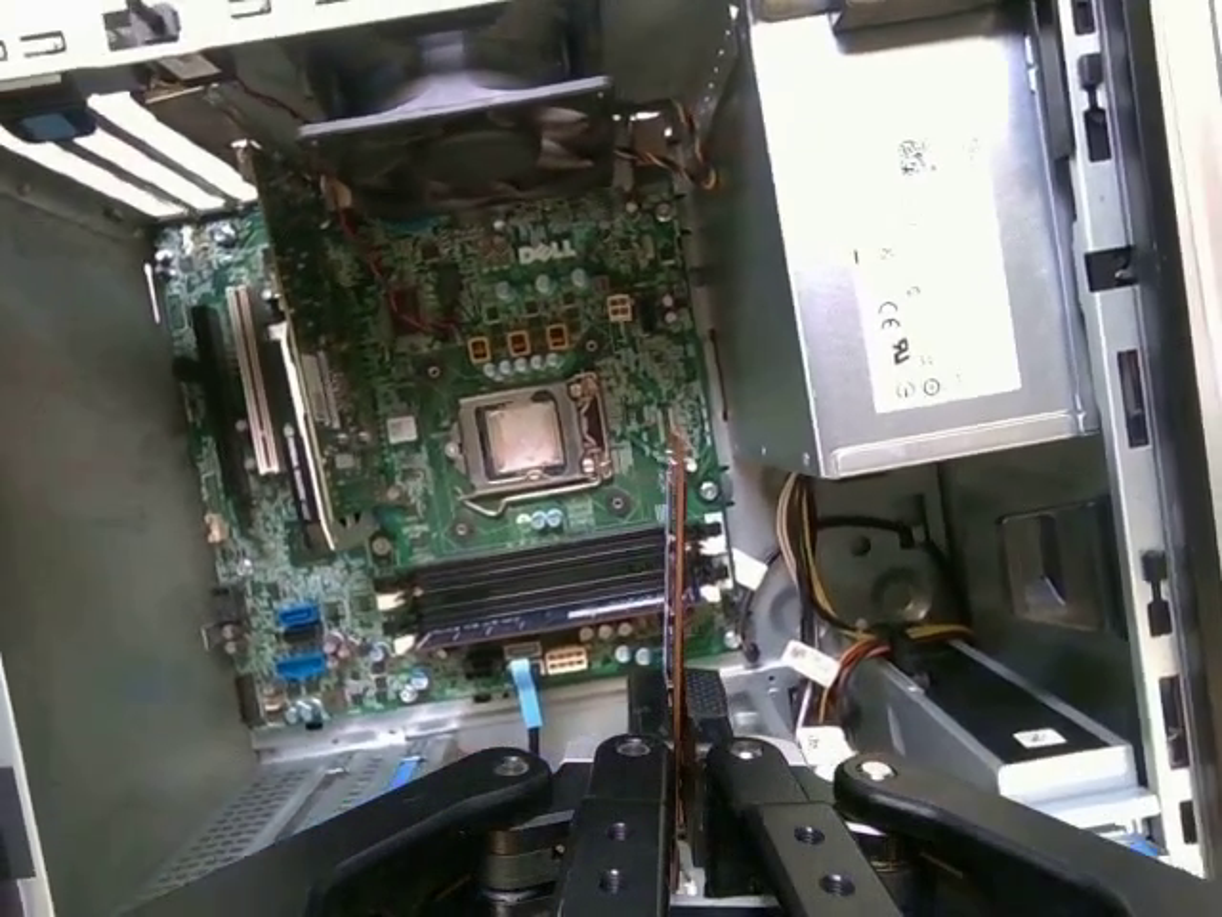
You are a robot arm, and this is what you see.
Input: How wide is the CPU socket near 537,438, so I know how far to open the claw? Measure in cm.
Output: 4.7
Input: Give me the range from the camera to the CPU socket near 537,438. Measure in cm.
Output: 35.2
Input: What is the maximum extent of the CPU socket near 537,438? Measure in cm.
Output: 7.3
